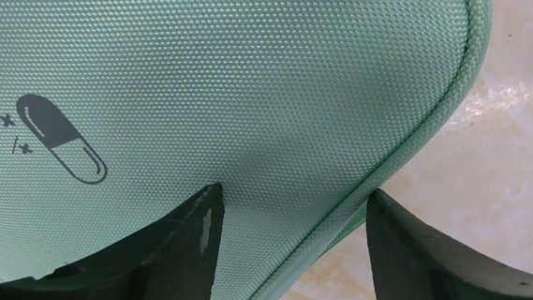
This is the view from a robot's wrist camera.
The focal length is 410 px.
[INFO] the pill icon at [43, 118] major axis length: 4.1 cm
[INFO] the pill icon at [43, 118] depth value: 14.4 cm
